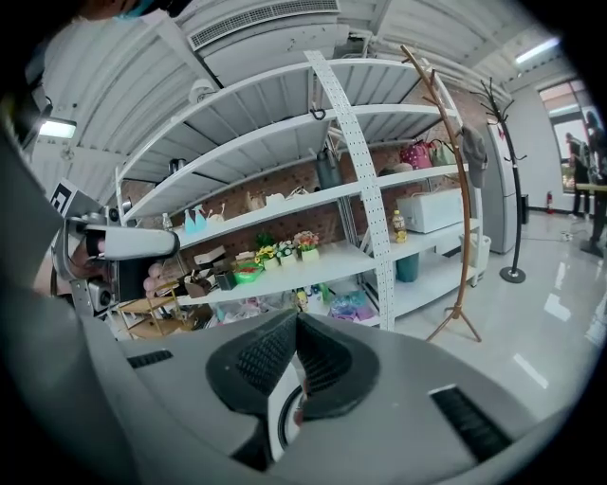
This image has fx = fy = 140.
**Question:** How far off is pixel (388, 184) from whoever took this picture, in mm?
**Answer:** 662 millimeters

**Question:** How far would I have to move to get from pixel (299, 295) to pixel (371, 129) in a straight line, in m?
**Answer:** 1.389 meters

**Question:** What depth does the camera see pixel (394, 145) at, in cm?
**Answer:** 115.8 centimeters

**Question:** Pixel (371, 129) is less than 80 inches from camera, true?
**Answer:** yes

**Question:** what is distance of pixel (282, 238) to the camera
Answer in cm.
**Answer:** 142.3 centimeters

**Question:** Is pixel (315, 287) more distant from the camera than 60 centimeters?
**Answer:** yes

